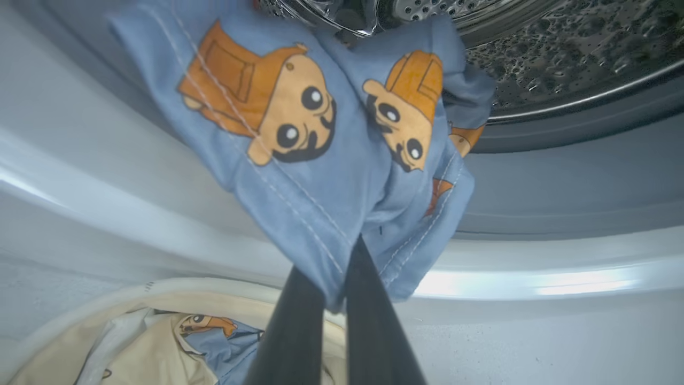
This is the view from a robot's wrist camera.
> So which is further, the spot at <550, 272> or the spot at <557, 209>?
spot at <550, 272>
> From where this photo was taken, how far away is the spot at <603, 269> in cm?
18
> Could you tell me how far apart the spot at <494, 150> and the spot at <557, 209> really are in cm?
6
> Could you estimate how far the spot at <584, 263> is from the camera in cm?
18
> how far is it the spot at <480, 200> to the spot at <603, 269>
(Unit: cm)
11
